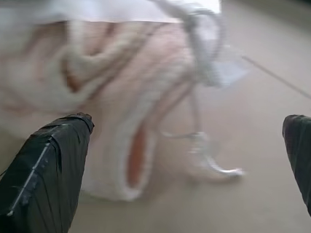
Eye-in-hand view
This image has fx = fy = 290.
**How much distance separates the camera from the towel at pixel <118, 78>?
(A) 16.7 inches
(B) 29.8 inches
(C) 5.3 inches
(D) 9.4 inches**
C

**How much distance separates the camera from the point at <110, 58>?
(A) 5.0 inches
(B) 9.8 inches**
A

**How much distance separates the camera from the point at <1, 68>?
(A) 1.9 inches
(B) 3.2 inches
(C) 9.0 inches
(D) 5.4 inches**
D

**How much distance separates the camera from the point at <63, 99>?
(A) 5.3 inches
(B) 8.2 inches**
A

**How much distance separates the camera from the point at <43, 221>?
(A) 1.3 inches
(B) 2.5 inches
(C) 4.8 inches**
B

